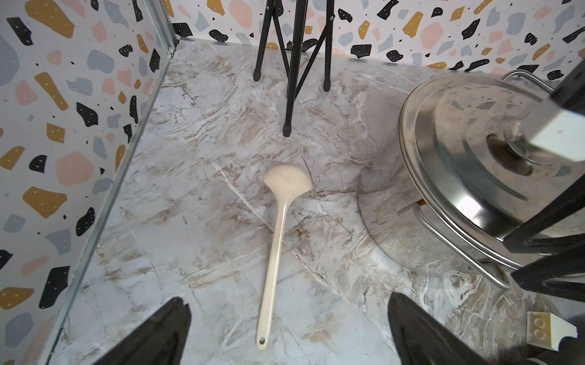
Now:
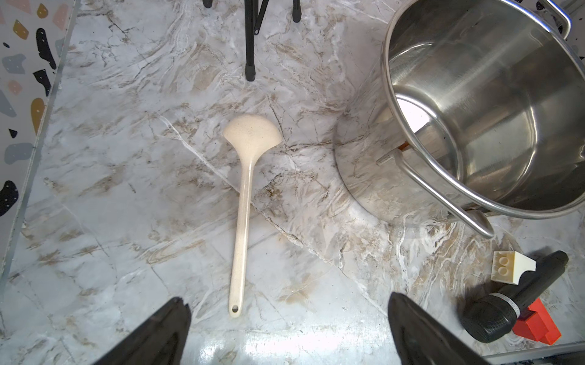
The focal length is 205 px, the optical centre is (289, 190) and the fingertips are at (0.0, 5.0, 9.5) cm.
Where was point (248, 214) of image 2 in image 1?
[279, 251]
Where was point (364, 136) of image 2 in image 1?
[386, 187]
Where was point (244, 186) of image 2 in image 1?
[278, 225]
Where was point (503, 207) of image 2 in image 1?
[516, 262]
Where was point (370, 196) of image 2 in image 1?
[392, 243]
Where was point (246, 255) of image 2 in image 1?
[275, 289]
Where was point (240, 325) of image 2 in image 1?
[265, 359]
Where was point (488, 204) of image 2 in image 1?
[502, 258]
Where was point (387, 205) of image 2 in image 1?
[409, 252]
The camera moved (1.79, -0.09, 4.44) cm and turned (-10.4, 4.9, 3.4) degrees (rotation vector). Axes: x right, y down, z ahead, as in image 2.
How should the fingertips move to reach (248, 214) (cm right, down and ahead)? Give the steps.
Match in image 1: (279, 251)
Lens distortion: small
Corrected for the turn = (279, 251) rotated by (10.4, -4.9, -3.4) degrees = (264, 213)
Disparity in x = 264 - 248 = 16 px
Pixels from centre = 264 - 289 = -25 px
Depth = (focal length · move right - pixels from centre · move ahead) / disparity = (205 · 1.79 - (-25) · 4.44) / 16 = (366.95 - (-111)) / 16 = 477.95 / 16 = 29.9 cm
Right of the camera = (x - centre x) · depth / focal length = (248 - 289) · 29.9 / 205 = -6.0 cm
Down from the camera = (y - centre y) · depth / focal length = (214 - 190) · 29.9 / 205 = 3.5 cm
From the fingertips = (right, down, depth) - fingertips = (-6.0, 3.5, 29.9) - (0.0, 5.0, 9.5) = (-6.0, -1.5, 20.4) cm
Between the fingers? no
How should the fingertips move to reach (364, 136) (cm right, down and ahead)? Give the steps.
Match in image 1: (386, 187)
Lens distortion: small, but non-square pixels can throw off triangulation
Depth ≈ 24.8 cm
Right of the camera ≈ 9.1 cm
Down from the camera ≈ -6.1 cm
From the fingertips = (right, down, depth) - fingertips = (9.1, -6.1, 24.8) - (0.0, 5.0, 9.5) = (9.1, -11.1, 15.3) cm
Between the fingers? no
